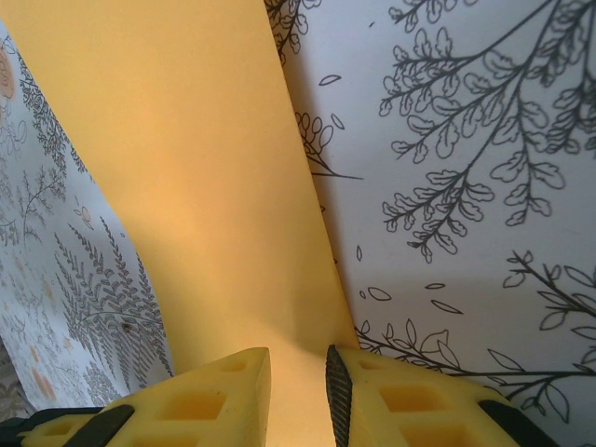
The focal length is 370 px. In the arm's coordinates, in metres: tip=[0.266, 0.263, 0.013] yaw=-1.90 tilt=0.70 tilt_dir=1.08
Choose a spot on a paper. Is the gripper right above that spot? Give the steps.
Paper: pixel (187, 186)
Spot straight below the gripper: (311, 356)
Gap right in the image ≈ -0.043 m
Gap up in the image ≈ 0.040 m
Image right, in the arm's axes = (cos(yaw), sin(yaw)) = (cos(-1.90), sin(-1.90)) = (-0.323, -0.946)
Image up, in the arm's axes = (-sin(yaw), cos(yaw)) = (0.946, -0.323)
Move = gap right × image right + gap up × image up = -0.043 × (-0.323, -0.946) + 0.040 × (0.946, -0.323) = (0.052, 0.028) m
Target = tip + move = (0.266, 0.263) + (0.052, 0.028) = (0.318, 0.291) m
Distance to move = √(0.052² + 0.028²) = 0.059 m
Lined up (within 0.02 m)? 0.059 ≥ 0.02, so no
